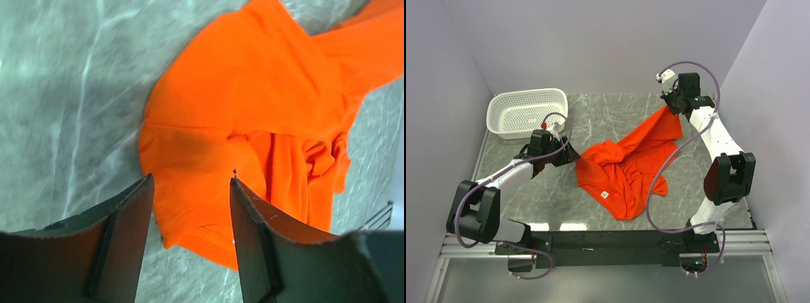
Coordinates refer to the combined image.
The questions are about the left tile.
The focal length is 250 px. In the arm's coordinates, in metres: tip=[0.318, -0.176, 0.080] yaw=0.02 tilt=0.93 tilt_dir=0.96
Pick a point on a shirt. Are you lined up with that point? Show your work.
Shirt: pixel (252, 95)
Going straight down, the gripper lands at: (147, 165)
Gap right in the image ≈ 0.096 m
Gap up in the image ≈ 0.057 m
Image right, in the arm's axes = (cos(yaw), sin(yaw)) = (cos(0.02), sin(0.02)) = (1.000, 0.020)
Image up, in the arm's axes = (-sin(yaw), cos(yaw)) = (-0.020, 1.000)
Move = gap right × image right + gap up × image up = 0.096 × (1.000, 0.020) + 0.057 × (-0.020, 1.000) = (0.095, 0.059) m
Goal = tip + move = (0.318, -0.176) + (0.095, 0.059) = (0.413, -0.117) m
Distance to move = √(0.095² + 0.059²) = 0.112 m
Lined up (within 0.02 m)? 0.112 ≥ 0.02, so no
